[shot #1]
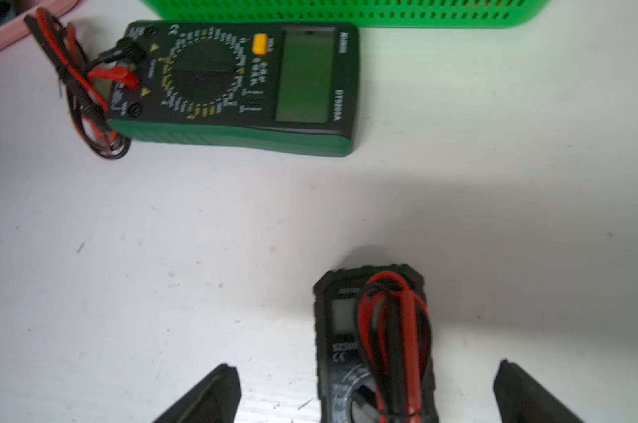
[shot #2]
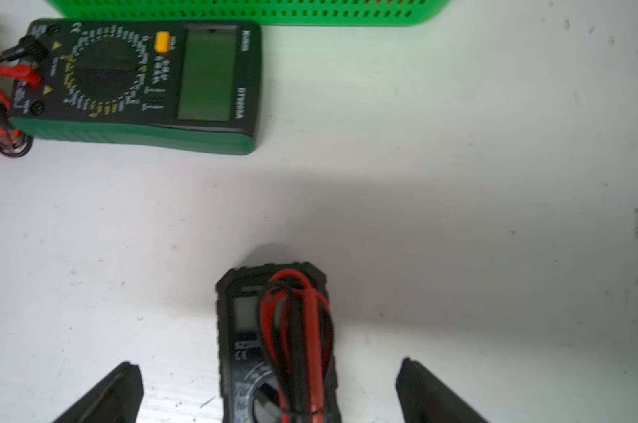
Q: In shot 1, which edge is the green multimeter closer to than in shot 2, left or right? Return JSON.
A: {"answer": "right"}
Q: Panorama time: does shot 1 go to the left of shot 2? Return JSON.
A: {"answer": "yes"}
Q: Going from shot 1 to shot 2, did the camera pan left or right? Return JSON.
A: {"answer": "right"}
